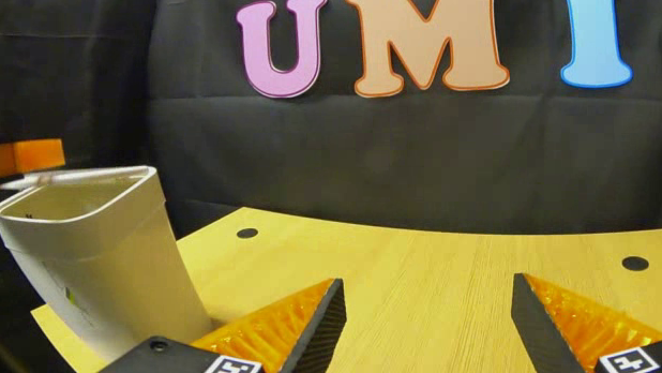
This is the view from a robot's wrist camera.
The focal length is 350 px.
<question>Say whether the wooden table at x=435, y=339 sits closer to the lens than the spot at x=134, y=58 does.
A. Yes
B. No</question>
<answer>A</answer>
<question>Say whether the spot at x=346, y=64 sits closer to the lens than the spot at x=267, y=159 does.
A. No
B. Yes</question>
<answer>B</answer>
<question>Say whether the spot at x=544, y=108 sits closer to the lens than the spot at x=422, y=163 does.
A. Yes
B. No</question>
<answer>A</answer>
<question>Estimate the distance between the camera and the spot at x=445, y=123.
A. 77.5 cm
B. 45.4 cm</question>
<answer>A</answer>
<question>From where this photo was taken, how far away is the spot at x=505, y=190?
A. 75.4 cm
B. 212.7 cm
C. 44.9 cm
D. 126.7 cm</question>
<answer>A</answer>
<question>How far apart, point to point, are the spot at x=267, y=159 and the wooden table at x=435, y=339?
A. 242.2 cm
B. 75.8 cm
C. 135.5 cm
D. 433.0 cm</question>
<answer>B</answer>
<question>What's the spatial distance between the spot at x=505, y=190 and the spot at x=422, y=163?
A. 88.3 cm
B. 55.0 cm
C. 34.2 cm
D. 21.3 cm</question>
<answer>D</answer>
<question>The spot at x=445, y=123 is how far from the spot at x=544, y=108?
A. 44.2 cm
B. 23.6 cm</question>
<answer>B</answer>
